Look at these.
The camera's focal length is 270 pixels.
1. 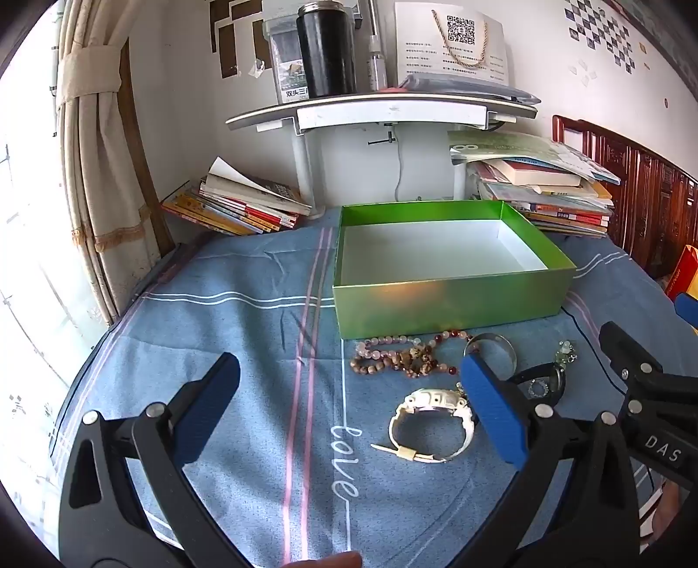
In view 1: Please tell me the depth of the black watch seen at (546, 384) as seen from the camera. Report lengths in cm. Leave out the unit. 19.6
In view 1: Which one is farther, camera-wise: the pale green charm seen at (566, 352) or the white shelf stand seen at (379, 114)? white shelf stand
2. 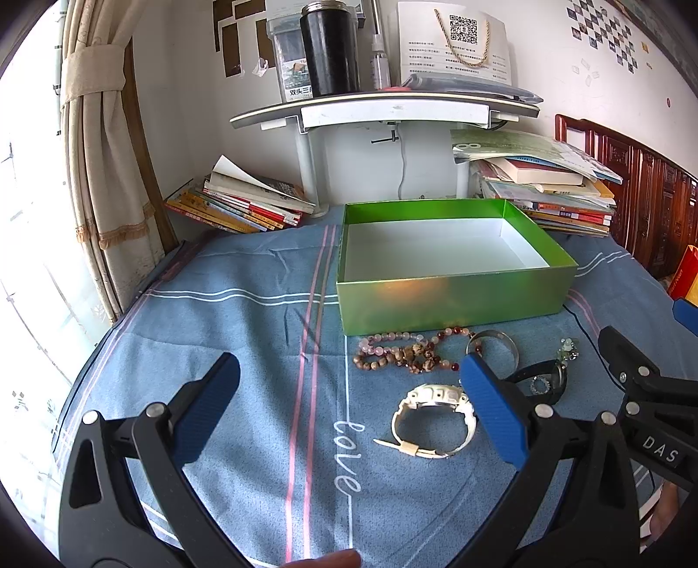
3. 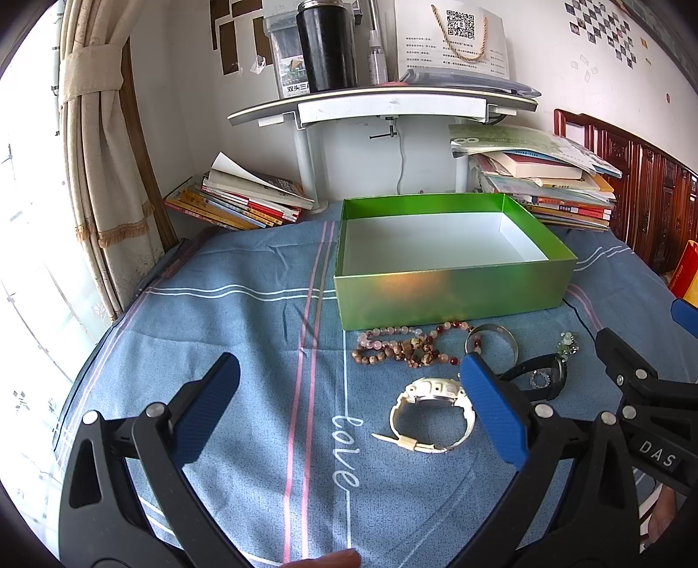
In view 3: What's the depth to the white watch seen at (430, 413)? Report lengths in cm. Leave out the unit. 19.9
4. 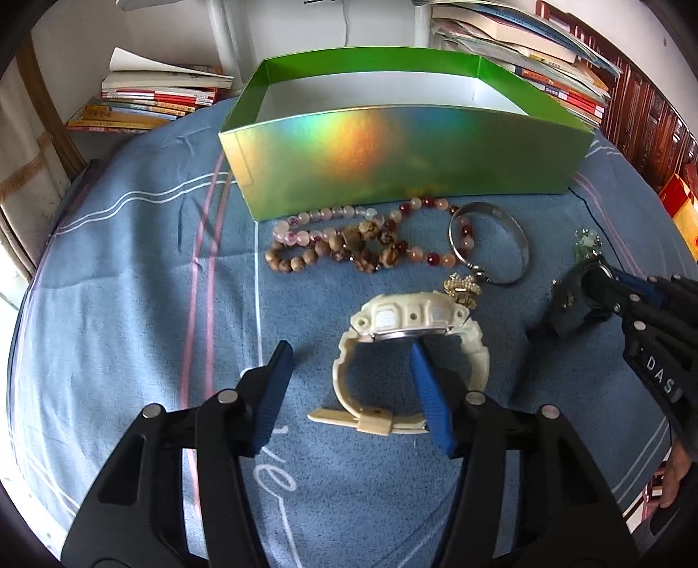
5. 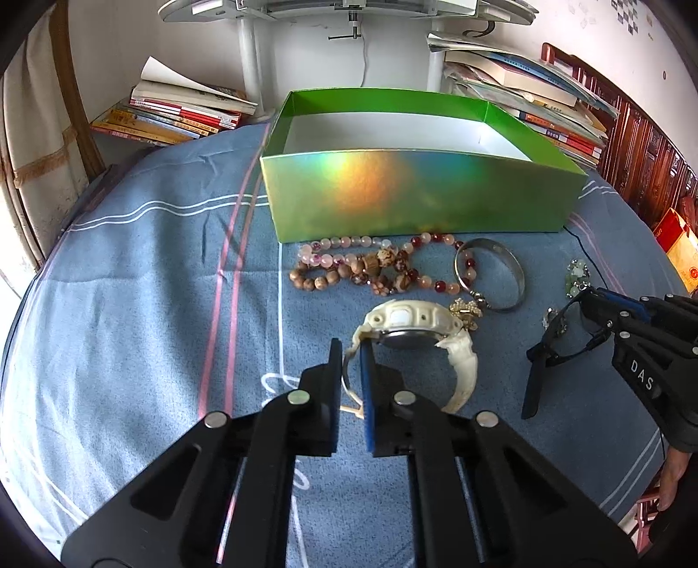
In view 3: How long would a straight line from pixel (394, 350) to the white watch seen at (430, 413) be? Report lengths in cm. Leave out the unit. 6.7
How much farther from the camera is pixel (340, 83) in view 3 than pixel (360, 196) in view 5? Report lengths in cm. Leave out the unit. 13.2
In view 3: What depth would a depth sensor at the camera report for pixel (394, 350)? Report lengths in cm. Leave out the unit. 23.9
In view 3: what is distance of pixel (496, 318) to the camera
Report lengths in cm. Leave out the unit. 27.1
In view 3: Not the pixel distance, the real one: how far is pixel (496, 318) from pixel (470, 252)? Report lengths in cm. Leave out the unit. 13.6
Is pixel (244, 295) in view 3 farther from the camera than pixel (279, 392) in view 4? yes
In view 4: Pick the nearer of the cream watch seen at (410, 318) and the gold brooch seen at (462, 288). cream watch
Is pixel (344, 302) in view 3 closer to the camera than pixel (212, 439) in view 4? no
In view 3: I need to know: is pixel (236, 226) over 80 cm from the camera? no
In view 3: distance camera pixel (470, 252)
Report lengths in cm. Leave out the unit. 37.6
